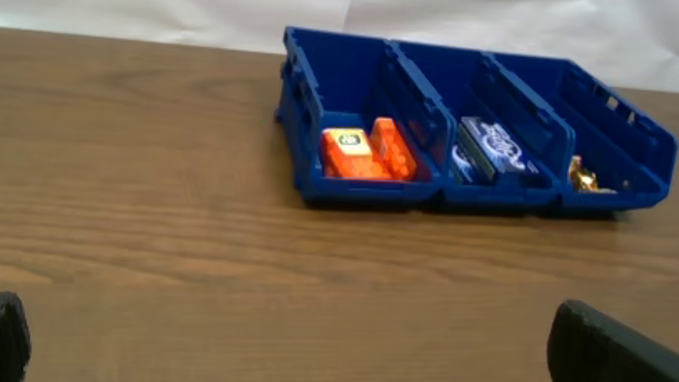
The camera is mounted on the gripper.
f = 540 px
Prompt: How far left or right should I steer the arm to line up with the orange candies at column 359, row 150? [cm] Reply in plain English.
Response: The arm's lateral step to align the jaws with the orange candies at column 359, row 150 is 4.4 centimeters right.

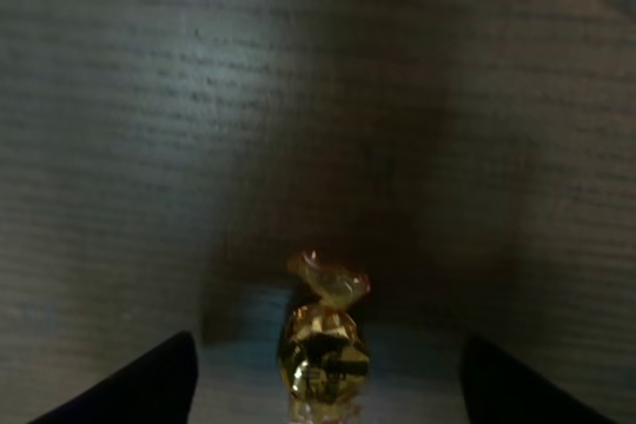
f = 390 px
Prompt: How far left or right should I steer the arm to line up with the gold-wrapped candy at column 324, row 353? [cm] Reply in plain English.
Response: The arm's lateral step to align the jaws with the gold-wrapped candy at column 324, row 353 is 0.2 centimeters left.

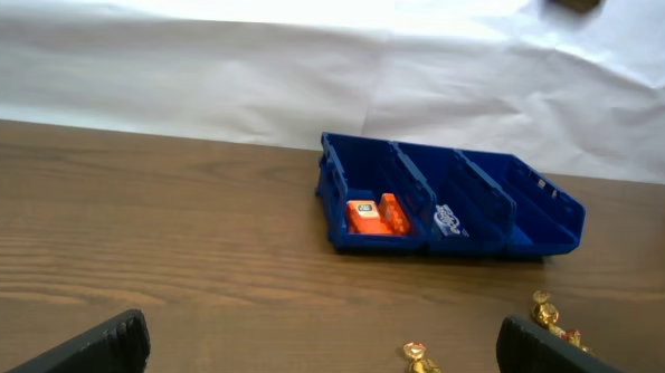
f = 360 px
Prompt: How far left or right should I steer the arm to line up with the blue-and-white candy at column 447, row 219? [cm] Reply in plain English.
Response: The arm's lateral step to align the jaws with the blue-and-white candy at column 447, row 219 is 14.9 centimeters right.

